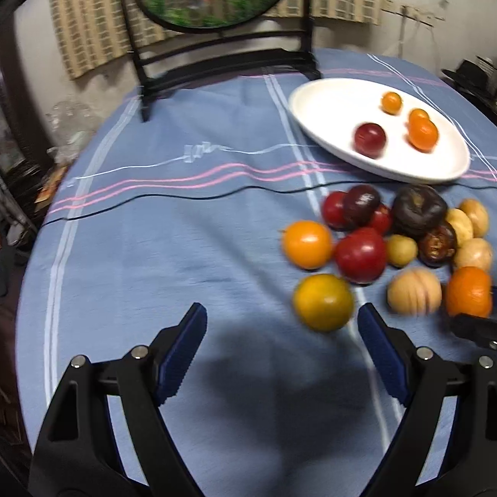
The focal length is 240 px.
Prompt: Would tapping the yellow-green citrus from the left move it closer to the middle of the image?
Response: No.

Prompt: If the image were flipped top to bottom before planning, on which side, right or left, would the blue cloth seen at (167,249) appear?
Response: Left.

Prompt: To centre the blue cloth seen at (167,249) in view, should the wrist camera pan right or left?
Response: Left.

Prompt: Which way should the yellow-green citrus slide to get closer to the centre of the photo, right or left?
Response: Left.

